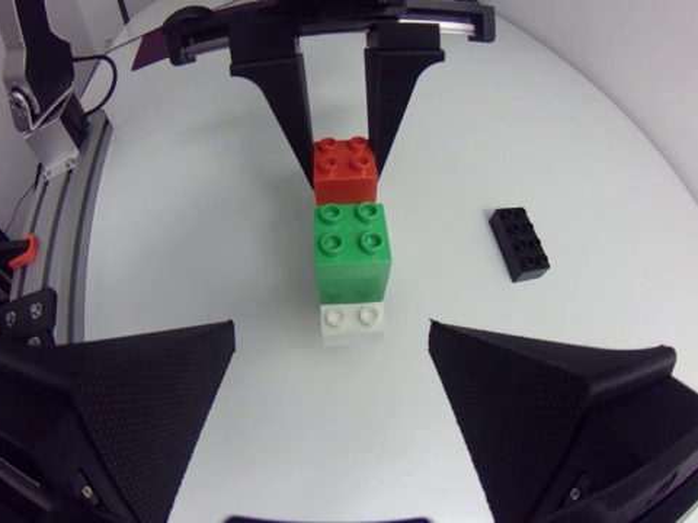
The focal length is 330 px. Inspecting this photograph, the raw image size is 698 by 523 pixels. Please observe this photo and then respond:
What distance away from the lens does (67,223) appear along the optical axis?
22.6cm

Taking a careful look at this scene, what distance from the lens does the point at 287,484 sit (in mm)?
176

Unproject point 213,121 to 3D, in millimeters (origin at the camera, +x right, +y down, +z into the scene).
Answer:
(-162, -166, 346)

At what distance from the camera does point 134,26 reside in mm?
599

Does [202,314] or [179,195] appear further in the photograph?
[179,195]

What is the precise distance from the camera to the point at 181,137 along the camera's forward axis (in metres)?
0.332

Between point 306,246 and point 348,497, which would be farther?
point 306,246

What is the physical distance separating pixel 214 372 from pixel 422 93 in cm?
40.7

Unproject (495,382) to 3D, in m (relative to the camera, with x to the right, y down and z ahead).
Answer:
(0.036, 0.031, 0.073)

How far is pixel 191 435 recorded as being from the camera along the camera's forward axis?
0.074 m

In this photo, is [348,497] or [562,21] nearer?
[348,497]

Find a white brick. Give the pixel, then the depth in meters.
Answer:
(355, 320), 0.159 meters

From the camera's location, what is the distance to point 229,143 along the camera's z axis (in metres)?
0.325

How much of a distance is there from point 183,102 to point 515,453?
480mm

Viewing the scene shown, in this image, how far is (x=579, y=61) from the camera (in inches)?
19.14

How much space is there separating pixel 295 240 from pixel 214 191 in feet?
0.329

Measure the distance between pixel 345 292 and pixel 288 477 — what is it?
133mm

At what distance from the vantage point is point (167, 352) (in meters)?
0.067
